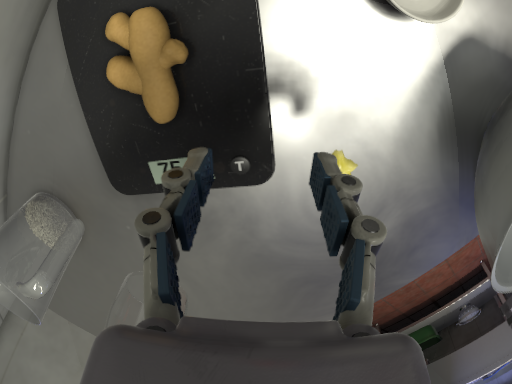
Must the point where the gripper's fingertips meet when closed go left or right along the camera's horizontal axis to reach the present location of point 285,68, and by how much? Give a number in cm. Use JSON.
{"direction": "right", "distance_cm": 2.0}

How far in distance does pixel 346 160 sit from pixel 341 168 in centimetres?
1.0

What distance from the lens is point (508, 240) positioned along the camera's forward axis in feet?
0.694

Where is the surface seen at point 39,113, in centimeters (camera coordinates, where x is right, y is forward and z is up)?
(-24.3, 21.0, 8.8)

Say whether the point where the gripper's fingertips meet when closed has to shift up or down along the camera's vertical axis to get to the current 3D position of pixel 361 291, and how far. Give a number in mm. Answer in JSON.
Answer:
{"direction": "down", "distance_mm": 37}

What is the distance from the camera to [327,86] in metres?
0.196

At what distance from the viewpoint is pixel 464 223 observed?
0.910ft

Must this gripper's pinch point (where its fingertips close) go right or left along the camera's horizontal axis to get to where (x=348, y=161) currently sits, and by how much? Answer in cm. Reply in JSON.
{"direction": "right", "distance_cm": 8.4}

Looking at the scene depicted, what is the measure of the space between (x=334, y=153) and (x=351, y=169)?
23mm

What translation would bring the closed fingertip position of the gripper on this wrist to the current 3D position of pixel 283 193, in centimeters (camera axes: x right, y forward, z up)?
(2.4, 12.0, -0.8)

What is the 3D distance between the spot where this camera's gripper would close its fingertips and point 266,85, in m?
0.085

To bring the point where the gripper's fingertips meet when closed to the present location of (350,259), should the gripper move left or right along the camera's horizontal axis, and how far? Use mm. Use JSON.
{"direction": "right", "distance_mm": 30}

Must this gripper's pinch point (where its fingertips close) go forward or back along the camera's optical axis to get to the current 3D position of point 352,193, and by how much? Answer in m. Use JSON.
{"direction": "back", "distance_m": 0.025}

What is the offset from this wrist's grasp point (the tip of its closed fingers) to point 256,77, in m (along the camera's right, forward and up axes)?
(-0.003, 0.039, 0.078)

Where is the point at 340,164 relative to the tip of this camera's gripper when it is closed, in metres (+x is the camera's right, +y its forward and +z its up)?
(0.074, 0.089, 0.019)

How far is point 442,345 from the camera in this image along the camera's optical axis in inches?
70.52

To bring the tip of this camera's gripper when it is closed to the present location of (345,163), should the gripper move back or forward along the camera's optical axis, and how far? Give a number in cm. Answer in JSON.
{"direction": "forward", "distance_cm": 9.0}

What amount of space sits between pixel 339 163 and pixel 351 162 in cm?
1.4

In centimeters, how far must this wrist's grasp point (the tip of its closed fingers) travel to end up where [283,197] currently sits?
12.6

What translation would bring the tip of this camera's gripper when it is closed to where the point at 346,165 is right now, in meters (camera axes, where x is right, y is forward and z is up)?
(0.081, 0.091, 0.019)
